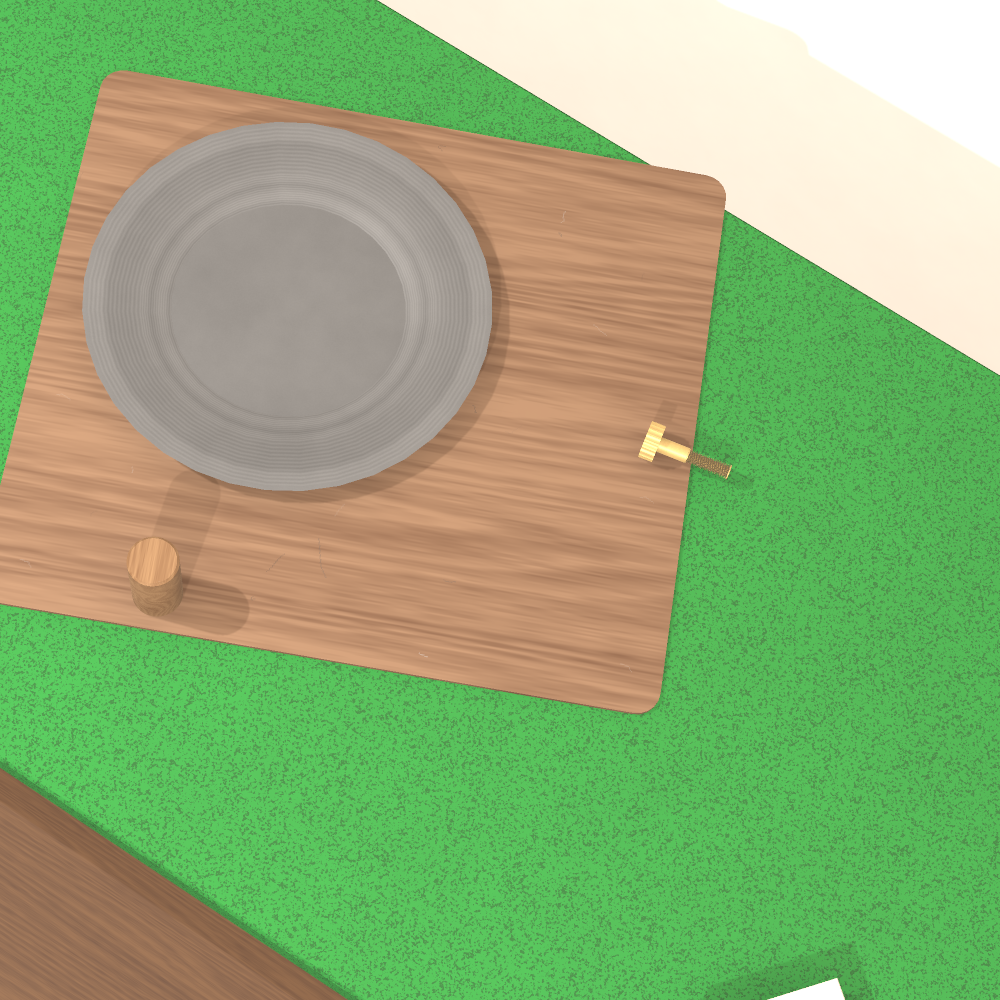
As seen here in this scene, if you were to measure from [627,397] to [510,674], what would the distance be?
199mm

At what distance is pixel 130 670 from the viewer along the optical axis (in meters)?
1.38

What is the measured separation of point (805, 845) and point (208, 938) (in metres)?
0.84

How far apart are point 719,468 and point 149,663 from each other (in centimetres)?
36.8

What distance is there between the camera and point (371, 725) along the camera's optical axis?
1380 mm

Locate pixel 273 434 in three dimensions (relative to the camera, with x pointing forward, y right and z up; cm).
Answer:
(142.9, -13.9, 4.0)

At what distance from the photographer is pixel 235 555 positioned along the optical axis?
1408mm

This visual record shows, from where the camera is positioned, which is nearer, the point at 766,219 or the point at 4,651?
the point at 4,651

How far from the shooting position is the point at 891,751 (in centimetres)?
140.4

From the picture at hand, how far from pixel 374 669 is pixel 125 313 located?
0.898 ft

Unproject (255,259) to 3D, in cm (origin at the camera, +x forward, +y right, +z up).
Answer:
(147.6, -15.5, 15.3)

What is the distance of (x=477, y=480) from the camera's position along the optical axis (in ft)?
4.72

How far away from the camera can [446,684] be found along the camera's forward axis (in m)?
1.39

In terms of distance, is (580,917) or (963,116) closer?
(580,917)

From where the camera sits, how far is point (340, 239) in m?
1.49

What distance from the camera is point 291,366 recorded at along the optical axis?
145.2 centimetres

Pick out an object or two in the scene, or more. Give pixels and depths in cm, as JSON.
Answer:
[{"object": "bolt", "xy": [677, 451], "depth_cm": 144.1}, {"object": "plate", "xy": [287, 306], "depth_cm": 146.6}]

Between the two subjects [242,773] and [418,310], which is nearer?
[242,773]
